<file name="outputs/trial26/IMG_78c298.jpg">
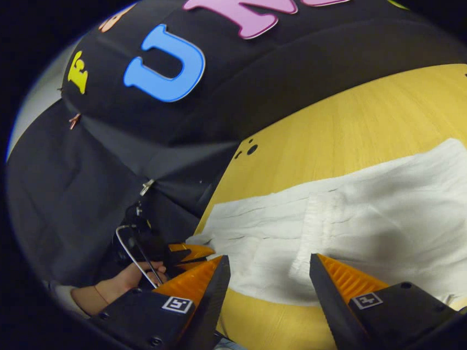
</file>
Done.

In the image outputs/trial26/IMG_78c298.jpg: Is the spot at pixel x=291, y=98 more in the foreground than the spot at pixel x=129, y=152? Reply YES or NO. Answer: YES
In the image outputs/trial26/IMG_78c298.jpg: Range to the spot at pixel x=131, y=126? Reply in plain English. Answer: The spot at pixel x=131, y=126 has a depth from the camera of 65.6 cm.
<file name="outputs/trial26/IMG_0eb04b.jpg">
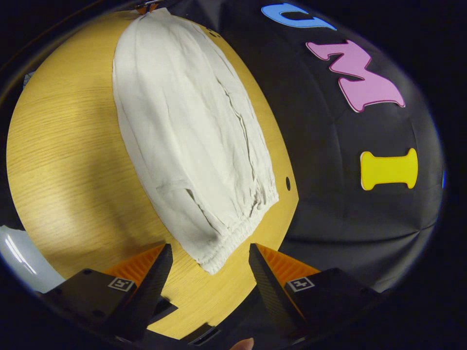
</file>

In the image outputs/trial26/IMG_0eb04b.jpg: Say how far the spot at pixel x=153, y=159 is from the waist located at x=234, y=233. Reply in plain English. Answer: The distance separating the spot at pixel x=153, y=159 and the waist located at x=234, y=233 is roughly 17.9 cm.
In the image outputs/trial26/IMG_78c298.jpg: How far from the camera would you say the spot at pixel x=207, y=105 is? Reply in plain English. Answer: Along the camera's viewing axis, the spot at pixel x=207, y=105 is 58.8 cm out.
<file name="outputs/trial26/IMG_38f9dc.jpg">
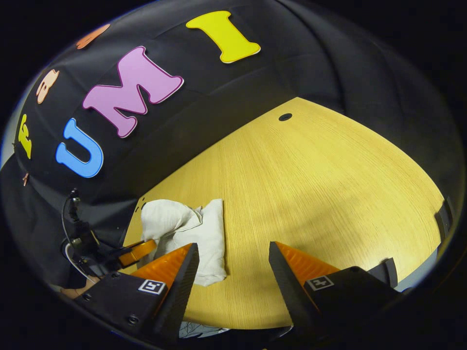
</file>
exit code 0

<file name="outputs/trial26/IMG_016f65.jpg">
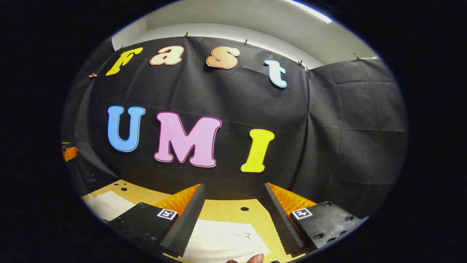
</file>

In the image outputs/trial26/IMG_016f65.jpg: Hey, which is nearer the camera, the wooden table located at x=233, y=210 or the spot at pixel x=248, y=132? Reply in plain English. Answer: Out of the wooden table located at x=233, y=210 and the spot at pixel x=248, y=132, closest to the camera is the wooden table located at x=233, y=210.
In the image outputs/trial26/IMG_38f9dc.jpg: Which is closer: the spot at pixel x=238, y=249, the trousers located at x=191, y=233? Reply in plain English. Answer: Between the spot at pixel x=238, y=249 and the trousers located at x=191, y=233, the one closer to the camera is the spot at pixel x=238, y=249.
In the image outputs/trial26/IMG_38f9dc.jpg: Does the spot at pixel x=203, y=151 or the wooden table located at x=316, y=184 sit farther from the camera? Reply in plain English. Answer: Of the spot at pixel x=203, y=151 and the wooden table located at x=316, y=184, the camera is farther from the spot at pixel x=203, y=151.
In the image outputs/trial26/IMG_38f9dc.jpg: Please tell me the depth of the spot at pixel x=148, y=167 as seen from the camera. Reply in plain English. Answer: The depth of the spot at pixel x=148, y=167 is 68.9 cm.
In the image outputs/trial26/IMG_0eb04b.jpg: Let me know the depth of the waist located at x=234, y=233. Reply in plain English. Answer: The distance between the lens and the waist located at x=234, y=233 is 24.0 cm.
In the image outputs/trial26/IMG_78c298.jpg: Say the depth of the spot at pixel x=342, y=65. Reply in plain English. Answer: The depth at the spot at pixel x=342, y=65 is 34.3 cm.
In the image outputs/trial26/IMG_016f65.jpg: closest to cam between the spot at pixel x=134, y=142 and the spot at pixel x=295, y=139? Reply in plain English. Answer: Between the spot at pixel x=134, y=142 and the spot at pixel x=295, y=139, the lens is nearest to the spot at pixel x=134, y=142.
